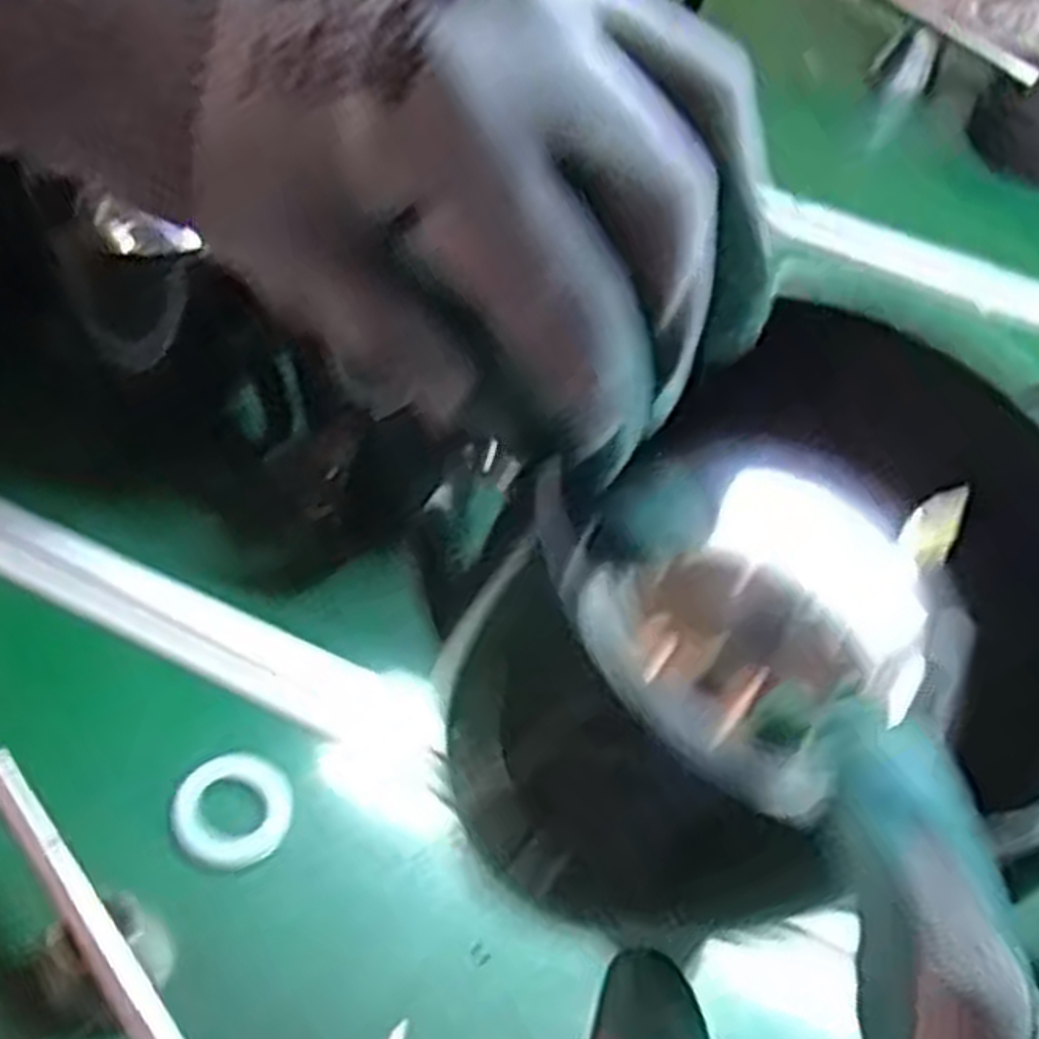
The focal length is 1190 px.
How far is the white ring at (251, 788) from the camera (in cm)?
61.9
